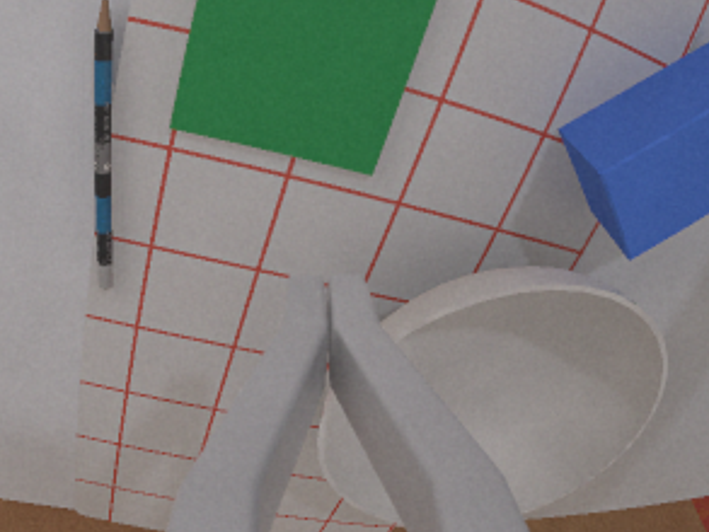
What is the depth value of the pen located at (102, 143) in cm? Answer in a sentence.
The pen located at (102, 143) lies at roughly 23.9 cm from the camera.
Checking: how far is the pen located at (102, 143) from the bowl located at (519, 380) in cm? Answer in a sentence.
The segment joining the pen located at (102, 143) and the bowl located at (519, 380) has a length of 26.2 cm.
Would you say the spot at (589, 334) lies more than 70 cm from where the camera is?
nope
If I'm looking through this camera, how far away is the spot at (61, 3) in cm? Answer in a sentence.
Relative to the camera, the spot at (61, 3) sits at a depth of 21.1 cm.
